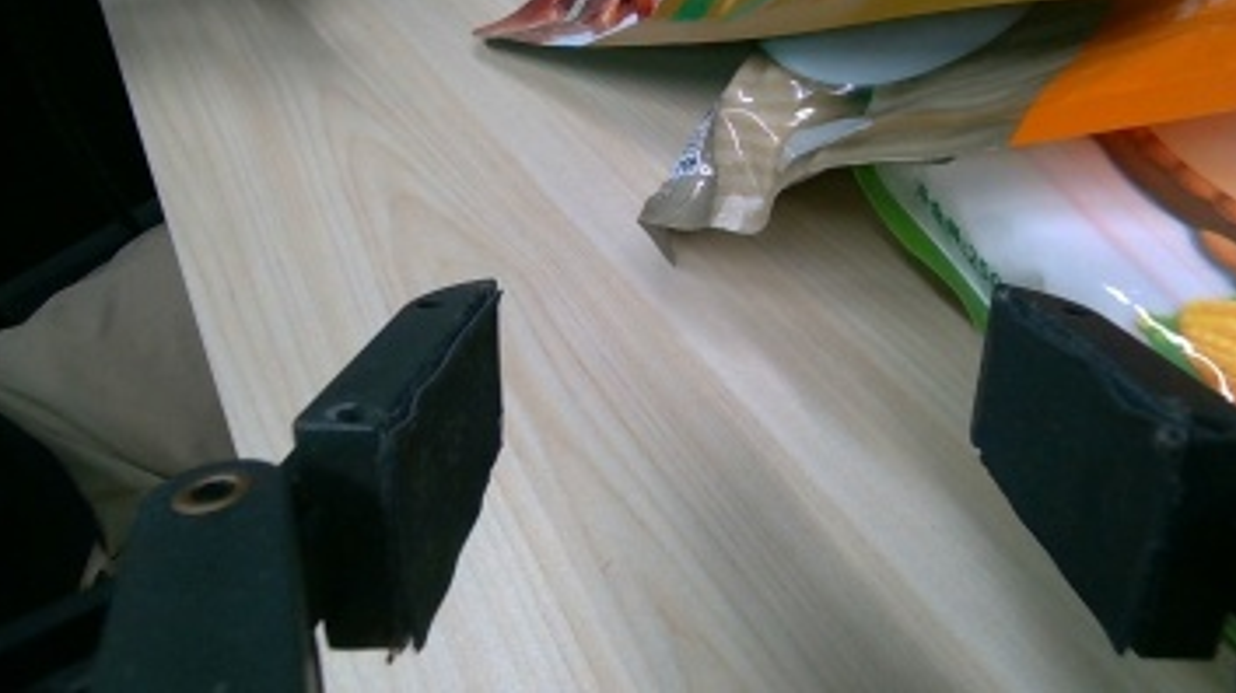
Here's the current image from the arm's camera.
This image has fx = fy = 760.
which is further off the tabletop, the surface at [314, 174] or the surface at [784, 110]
The surface at [784, 110]
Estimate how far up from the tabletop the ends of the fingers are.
2.3 inches
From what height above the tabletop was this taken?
6.0 inches
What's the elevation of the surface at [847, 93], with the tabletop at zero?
1.2 inches
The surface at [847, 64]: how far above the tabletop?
1.4 inches
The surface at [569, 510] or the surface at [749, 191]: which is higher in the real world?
The surface at [749, 191]
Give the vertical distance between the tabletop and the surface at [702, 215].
0.8 inches
